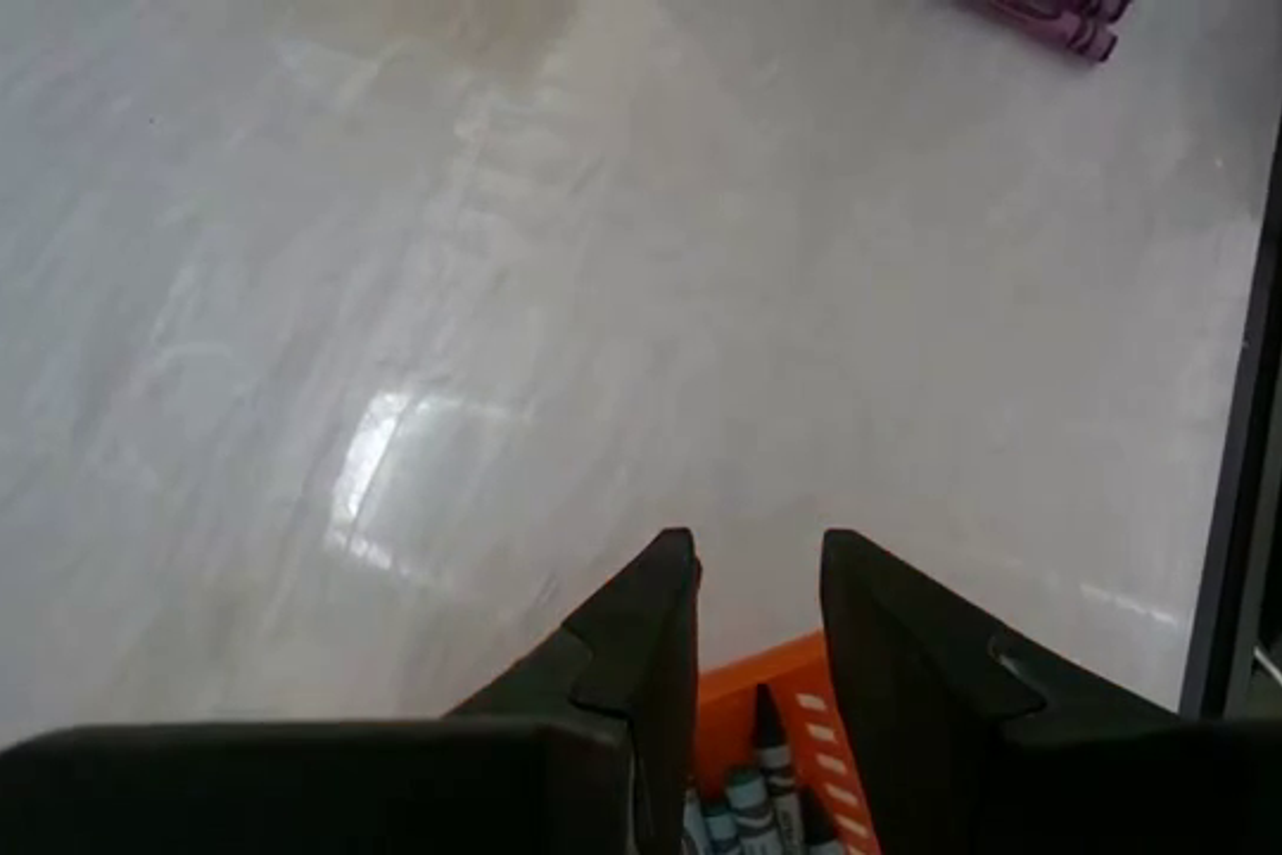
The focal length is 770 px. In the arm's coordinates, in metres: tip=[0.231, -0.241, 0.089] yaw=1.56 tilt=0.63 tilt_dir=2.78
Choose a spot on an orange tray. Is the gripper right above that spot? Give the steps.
Orange tray: pixel (779, 756)
Going straight down, the gripper lands at: (657, 589)
Gap right in the image ≈ 0.025 m
Gap up in the image ≈ -0.037 m
Image right, in the arm's axes = (cos(yaw), sin(yaw)) = (cos(1.56), sin(1.56)) = (0.011, 1.000)
Image up, in the arm's axes = (-sin(yaw), cos(yaw)) = (-1.000, 0.011)
Move = gap right × image right + gap up × image up = 0.025 × (0.011, 1.000) + (-0.037) × (-1.000, 0.011) = (0.037, 0.025) m
New position = tip + move = (0.231, -0.241) + (0.037, 0.025) = (0.268, -0.216) m
Distance to move = √(0.037² + 0.025²) = 0.045 m
Lined up (within 0.02 m)? 0.045 ≥ 0.02, so no
